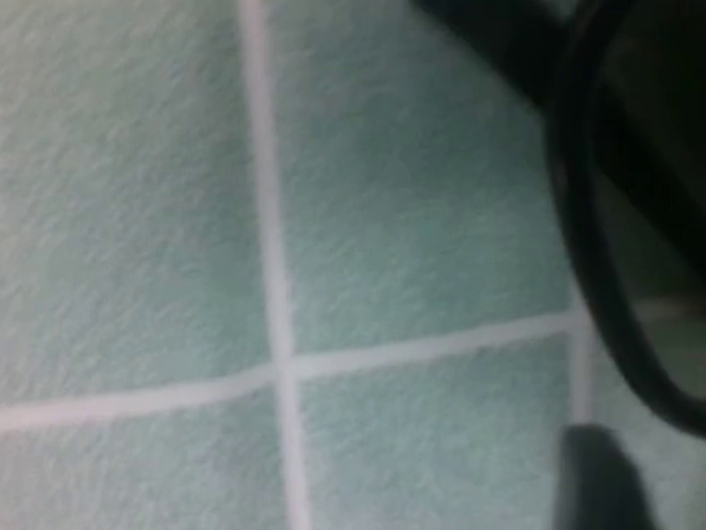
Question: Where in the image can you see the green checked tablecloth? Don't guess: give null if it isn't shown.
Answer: (118,237)

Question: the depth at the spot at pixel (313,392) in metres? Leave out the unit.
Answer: 0.124

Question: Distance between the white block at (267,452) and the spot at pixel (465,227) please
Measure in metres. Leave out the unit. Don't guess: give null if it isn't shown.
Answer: null

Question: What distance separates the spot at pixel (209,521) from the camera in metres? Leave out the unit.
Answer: 0.124

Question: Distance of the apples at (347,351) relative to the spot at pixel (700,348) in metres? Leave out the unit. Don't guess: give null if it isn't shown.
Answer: null

